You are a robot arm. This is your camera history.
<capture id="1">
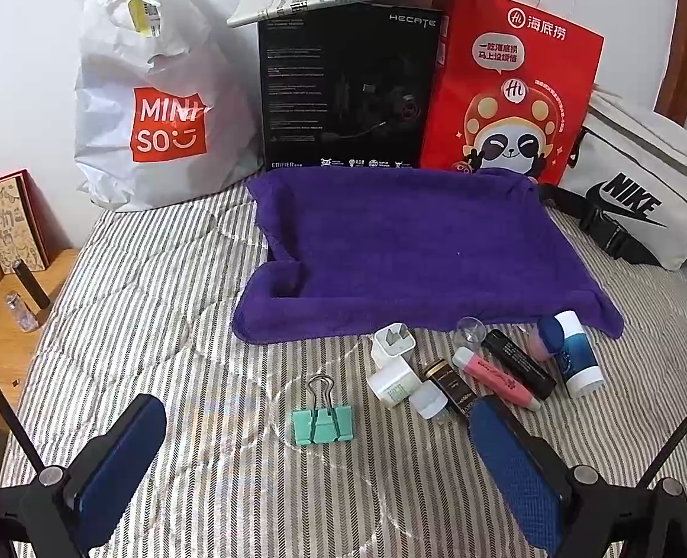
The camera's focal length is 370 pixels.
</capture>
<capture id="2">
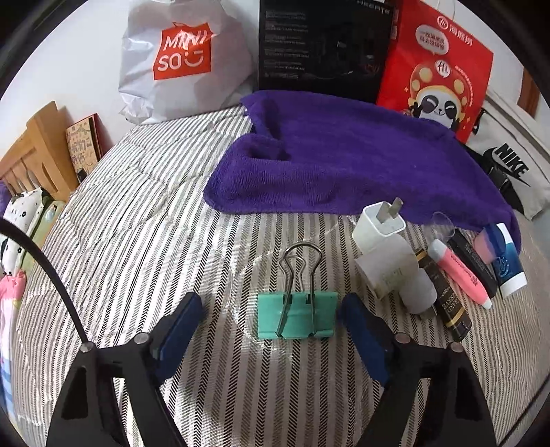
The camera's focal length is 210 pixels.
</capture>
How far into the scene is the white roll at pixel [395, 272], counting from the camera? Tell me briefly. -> About 9.9 centimetres from the camera.
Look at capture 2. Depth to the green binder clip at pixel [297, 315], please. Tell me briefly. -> It's roughly 10.1 centimetres from the lens.
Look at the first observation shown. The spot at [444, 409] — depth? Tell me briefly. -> Depth: 26.3 centimetres.
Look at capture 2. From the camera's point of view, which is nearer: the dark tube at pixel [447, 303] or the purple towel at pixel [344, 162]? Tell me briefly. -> The dark tube is in front.
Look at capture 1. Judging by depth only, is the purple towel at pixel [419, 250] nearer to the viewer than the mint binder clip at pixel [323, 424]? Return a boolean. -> False
